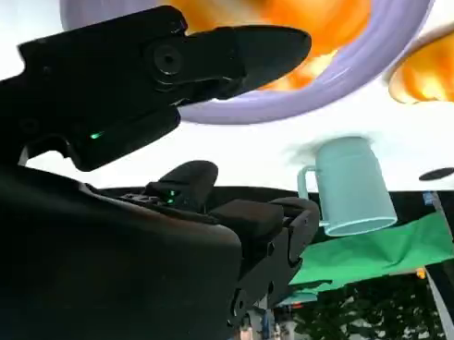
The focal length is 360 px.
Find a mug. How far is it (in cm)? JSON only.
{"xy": [356, 205], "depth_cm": 37.1}
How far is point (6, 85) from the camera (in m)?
0.063
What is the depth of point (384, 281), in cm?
414.8
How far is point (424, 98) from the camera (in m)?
0.280
